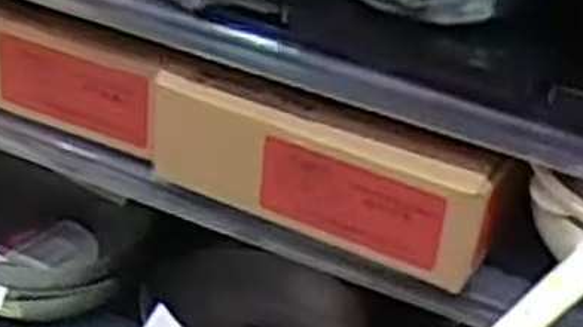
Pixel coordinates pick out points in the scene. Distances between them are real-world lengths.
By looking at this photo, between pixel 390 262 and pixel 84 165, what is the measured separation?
1.512 ft

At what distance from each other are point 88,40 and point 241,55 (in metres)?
0.222

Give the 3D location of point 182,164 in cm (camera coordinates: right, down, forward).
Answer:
(-13.4, 0.1, 134.6)

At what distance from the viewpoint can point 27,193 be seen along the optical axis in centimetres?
165.9

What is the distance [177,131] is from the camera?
52.43 inches

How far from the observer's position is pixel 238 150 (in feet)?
4.156

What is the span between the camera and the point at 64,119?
1.439 m

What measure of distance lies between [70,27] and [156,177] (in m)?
0.214

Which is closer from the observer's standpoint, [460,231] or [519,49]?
[519,49]

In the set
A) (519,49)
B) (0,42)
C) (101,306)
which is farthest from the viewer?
(101,306)

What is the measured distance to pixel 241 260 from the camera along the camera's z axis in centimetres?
164.1

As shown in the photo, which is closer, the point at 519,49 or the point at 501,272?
the point at 519,49

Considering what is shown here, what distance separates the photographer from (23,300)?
1590 mm

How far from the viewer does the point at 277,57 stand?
1.220 m

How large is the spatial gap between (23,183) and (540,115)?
33.43 inches

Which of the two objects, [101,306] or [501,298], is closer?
[501,298]

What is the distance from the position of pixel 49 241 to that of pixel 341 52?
30.33 inches

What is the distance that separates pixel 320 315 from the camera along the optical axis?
166.4cm

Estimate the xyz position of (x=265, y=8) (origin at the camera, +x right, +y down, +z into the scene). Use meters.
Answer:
(-0.028, -0.169, 1.196)

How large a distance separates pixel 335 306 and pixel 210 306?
19.6 cm

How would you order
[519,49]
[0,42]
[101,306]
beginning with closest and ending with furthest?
[519,49] → [0,42] → [101,306]

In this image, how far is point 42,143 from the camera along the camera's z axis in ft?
4.884

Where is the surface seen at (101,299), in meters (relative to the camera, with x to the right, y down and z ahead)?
(-0.280, 0.201, 1.621)
